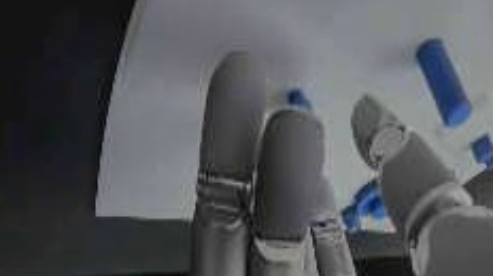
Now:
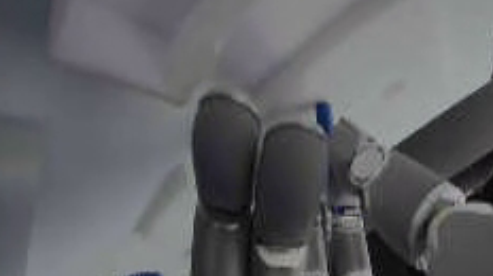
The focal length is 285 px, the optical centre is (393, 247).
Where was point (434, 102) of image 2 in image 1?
out of view
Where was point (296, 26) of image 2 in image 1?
out of view
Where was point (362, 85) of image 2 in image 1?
out of view
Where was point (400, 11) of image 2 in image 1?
out of view
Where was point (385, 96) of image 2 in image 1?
out of view
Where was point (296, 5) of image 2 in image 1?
out of view
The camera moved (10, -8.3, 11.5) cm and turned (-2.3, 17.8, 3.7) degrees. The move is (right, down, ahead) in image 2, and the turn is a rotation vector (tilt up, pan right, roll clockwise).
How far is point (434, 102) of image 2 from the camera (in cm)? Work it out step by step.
Same point in image 1: out of view, so can't triangulate
Depth by eye ≈ 22.0 cm
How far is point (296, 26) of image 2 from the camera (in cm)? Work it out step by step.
Same point in image 1: out of view, so can't triangulate
Depth by eye ≈ 8.9 cm
